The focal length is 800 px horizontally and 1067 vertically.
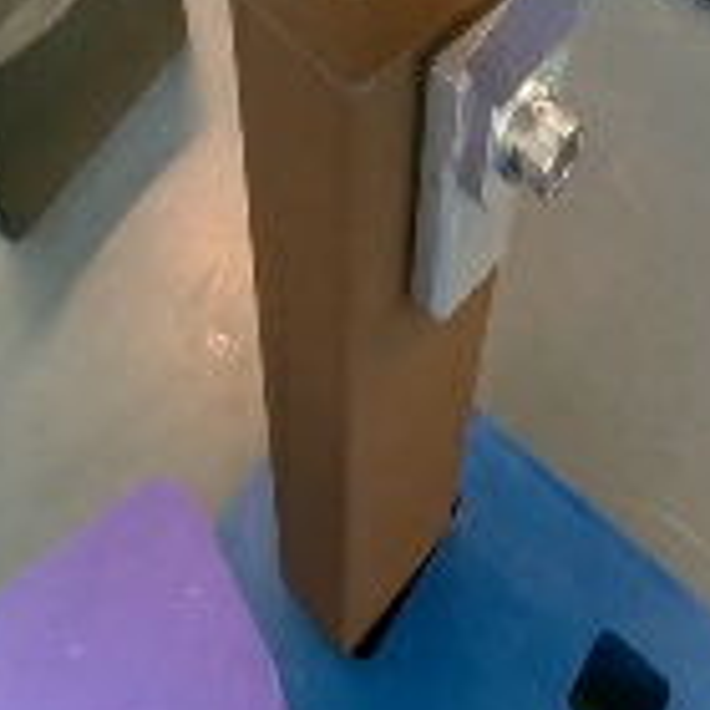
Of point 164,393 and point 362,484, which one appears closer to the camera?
point 362,484

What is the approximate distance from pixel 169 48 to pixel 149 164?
54 mm

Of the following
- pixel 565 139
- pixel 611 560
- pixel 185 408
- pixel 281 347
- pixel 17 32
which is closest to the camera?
pixel 565 139

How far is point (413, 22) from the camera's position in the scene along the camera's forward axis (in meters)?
0.12

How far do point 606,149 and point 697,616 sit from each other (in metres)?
0.19

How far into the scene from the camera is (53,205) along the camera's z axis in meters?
0.36

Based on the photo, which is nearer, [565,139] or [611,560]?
[565,139]

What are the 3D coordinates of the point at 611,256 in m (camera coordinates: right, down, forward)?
(0.111, -0.032, 0.346)

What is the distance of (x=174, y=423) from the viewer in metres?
0.32

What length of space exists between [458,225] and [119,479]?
0.21m

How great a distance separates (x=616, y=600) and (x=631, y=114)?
0.21 metres

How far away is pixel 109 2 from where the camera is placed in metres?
0.35

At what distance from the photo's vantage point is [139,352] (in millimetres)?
331

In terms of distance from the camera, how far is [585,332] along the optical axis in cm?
33.1

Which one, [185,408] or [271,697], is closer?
[271,697]

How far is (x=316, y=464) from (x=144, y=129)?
246mm

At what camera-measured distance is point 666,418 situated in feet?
1.03

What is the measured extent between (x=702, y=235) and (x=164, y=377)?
23.6 cm

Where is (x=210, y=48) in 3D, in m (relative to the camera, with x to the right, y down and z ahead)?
(-0.073, -0.115, 0.401)

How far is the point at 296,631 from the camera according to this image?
0.23 metres

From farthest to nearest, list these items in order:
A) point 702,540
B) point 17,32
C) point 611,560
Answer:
1. point 17,32
2. point 702,540
3. point 611,560

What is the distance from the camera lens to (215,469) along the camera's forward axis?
12.17 inches

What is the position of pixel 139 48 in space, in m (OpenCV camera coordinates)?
(-0.102, -0.109, 0.377)
